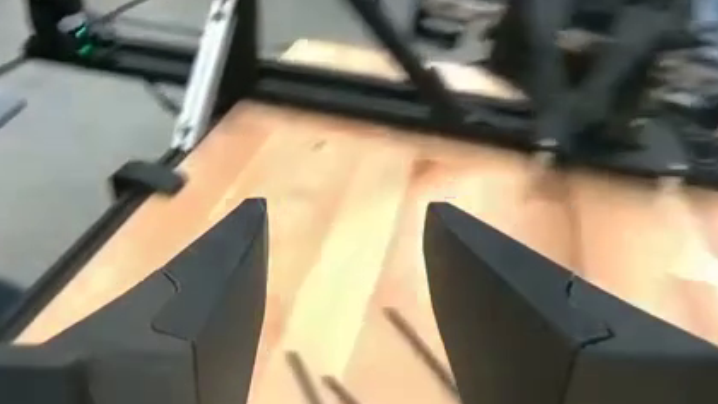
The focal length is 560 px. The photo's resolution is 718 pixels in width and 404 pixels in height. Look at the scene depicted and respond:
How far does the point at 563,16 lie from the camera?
0.285 m

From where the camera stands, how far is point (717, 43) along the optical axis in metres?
0.302

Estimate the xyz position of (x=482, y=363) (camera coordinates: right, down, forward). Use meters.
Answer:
(0.018, 0.024, 0.085)

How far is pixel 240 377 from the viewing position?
0.081m

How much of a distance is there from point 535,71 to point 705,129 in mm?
121

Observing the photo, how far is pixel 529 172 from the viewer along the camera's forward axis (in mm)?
515

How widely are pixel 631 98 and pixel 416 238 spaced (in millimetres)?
181

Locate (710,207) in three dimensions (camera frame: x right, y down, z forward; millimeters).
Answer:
(293, 4, 494)

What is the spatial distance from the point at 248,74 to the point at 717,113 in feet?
1.328

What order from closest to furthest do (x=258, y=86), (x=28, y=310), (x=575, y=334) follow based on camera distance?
(x=575, y=334), (x=28, y=310), (x=258, y=86)

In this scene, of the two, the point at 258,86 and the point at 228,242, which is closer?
the point at 228,242

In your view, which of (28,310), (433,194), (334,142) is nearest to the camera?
(28,310)

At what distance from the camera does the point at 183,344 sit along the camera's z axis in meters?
0.056

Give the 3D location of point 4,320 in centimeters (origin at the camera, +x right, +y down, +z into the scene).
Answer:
(-22.3, 7.5, 33.0)

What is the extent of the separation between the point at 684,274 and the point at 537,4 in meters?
0.250

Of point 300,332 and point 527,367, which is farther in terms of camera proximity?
point 300,332

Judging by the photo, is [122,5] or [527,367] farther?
[122,5]

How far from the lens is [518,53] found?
30.2 cm

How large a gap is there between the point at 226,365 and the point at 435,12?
0.966 ft

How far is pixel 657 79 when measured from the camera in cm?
30.7

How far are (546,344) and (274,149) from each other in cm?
45.7

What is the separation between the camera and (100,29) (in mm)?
631

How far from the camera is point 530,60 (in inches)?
11.32
